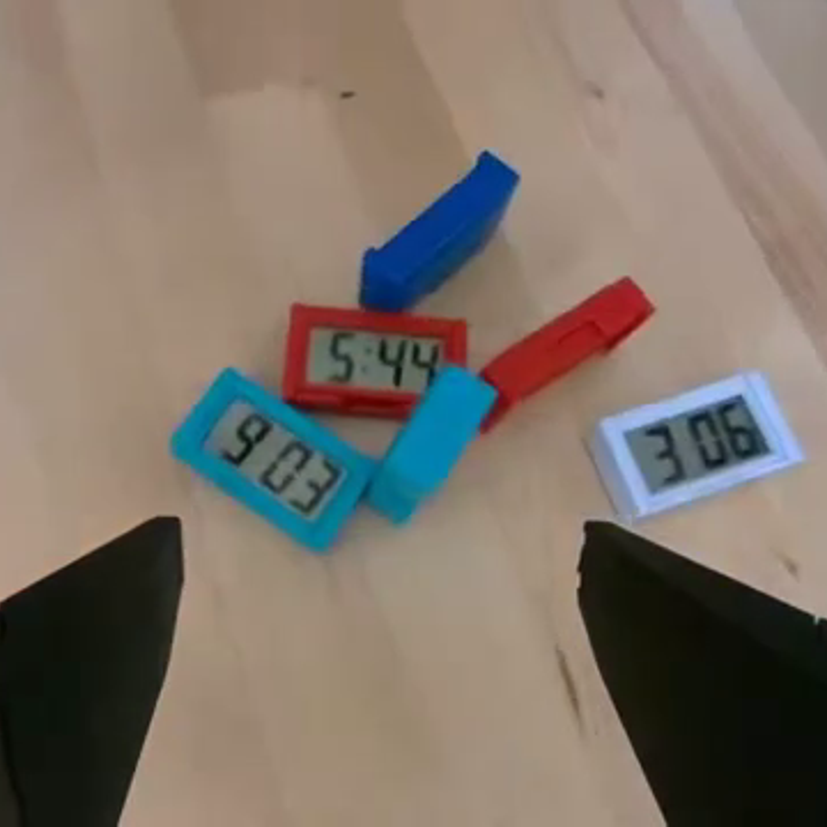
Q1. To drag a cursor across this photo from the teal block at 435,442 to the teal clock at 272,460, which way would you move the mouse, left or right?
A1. Left.

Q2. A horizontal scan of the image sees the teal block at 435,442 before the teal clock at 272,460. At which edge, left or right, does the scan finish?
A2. Left.

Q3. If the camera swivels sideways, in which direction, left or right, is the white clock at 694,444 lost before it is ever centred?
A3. Left.

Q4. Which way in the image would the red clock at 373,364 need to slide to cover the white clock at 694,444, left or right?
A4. Right.

